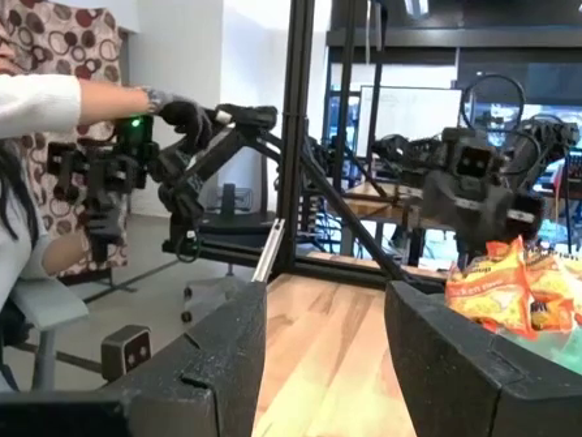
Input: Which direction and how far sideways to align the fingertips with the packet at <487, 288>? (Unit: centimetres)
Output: 21.1 centimetres to the right or so.
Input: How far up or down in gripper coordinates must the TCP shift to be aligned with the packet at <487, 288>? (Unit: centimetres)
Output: Move the gripper 17.7 centimetres down.
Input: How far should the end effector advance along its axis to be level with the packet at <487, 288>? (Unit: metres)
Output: Estimated 0.343 metres.
